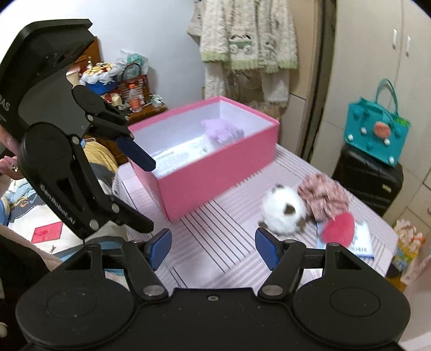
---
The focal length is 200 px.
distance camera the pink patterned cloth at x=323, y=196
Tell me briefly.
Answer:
About 30.3 cm.
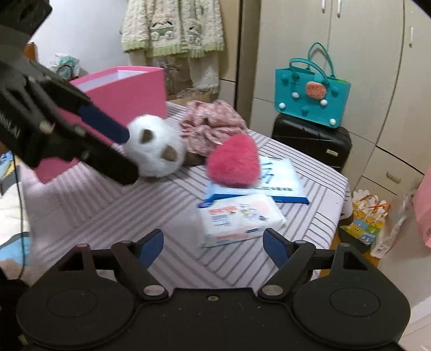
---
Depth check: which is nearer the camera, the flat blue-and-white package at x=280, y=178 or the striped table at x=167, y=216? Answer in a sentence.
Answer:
The striped table is closer.
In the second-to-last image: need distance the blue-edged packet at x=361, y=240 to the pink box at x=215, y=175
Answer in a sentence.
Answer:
I'd say 29.6 cm.
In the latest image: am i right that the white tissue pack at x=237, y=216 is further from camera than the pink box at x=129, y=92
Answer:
No.
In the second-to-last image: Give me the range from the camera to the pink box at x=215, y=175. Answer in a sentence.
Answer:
That's 35.1 cm.
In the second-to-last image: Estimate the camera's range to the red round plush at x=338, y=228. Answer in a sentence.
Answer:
The red round plush at x=338, y=228 sits about 26.7 cm away.
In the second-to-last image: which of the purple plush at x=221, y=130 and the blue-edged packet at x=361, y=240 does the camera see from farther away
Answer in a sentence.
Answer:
The purple plush is deeper.
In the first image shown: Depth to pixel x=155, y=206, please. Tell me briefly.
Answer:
Maybe 37.7 cm.
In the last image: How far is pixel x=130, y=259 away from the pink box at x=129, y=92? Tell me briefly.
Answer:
Approximately 30.5 cm.
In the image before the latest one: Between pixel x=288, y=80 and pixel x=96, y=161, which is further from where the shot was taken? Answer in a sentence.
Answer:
Pixel x=288, y=80 is more distant.
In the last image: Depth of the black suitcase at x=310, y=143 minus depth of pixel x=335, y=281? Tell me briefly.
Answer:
Just about 65.8 cm.
